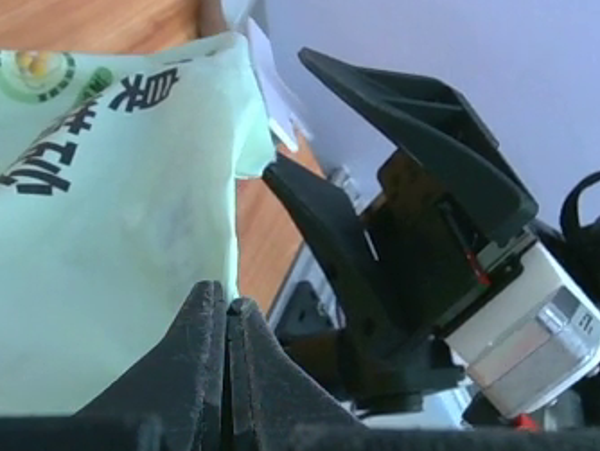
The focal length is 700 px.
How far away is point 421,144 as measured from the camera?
298 mm

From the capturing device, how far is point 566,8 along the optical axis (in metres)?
0.692

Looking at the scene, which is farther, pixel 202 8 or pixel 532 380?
pixel 202 8

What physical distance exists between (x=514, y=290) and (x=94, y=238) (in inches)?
6.56

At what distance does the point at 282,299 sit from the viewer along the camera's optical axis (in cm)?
66.3

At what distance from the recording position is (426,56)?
0.753 metres

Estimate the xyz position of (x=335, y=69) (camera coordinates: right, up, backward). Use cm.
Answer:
(1.5, 7.1, -31.9)

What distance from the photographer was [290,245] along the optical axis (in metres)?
0.704

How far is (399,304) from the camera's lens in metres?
0.321

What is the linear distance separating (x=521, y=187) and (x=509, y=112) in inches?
19.97

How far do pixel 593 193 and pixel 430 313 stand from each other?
56.0 cm

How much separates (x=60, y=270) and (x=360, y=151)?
67.9 centimetres

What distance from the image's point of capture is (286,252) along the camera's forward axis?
2.275ft

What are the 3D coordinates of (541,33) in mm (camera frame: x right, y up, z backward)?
(236, 190, -711)

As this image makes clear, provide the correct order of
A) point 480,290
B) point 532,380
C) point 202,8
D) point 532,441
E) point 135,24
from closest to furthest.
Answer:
1. point 532,441
2. point 532,380
3. point 480,290
4. point 135,24
5. point 202,8

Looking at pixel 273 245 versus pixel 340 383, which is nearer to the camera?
pixel 340 383

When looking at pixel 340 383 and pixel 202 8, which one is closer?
pixel 340 383

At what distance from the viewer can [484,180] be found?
28.6cm

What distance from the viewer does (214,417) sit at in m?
0.082

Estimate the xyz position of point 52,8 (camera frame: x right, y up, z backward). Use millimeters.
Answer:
(-177, 156, -486)

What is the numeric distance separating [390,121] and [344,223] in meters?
0.061

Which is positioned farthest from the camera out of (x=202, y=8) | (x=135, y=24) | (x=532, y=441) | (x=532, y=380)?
(x=202, y=8)

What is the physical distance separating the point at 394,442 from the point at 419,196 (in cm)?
30.5
